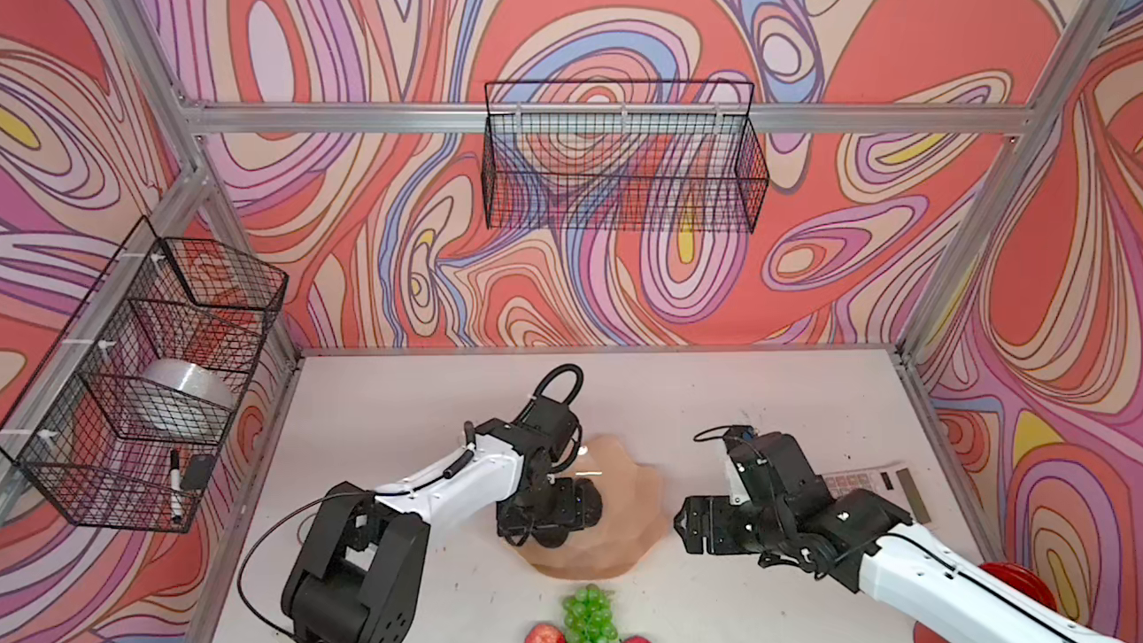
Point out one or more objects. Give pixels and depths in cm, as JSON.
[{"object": "green grape bunch", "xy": [590, 625], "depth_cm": 84.5}]
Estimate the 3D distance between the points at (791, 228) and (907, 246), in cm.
21.5
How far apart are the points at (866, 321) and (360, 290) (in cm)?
95.5
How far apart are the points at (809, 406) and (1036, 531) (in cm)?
38.1
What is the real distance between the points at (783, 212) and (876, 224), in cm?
16.5
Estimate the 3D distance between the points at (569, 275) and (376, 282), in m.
0.344
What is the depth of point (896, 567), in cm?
53.2
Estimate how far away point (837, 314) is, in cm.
124.3
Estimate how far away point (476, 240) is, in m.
1.100
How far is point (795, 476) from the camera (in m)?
0.628
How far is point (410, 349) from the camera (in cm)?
127.3
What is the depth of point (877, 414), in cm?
114.7
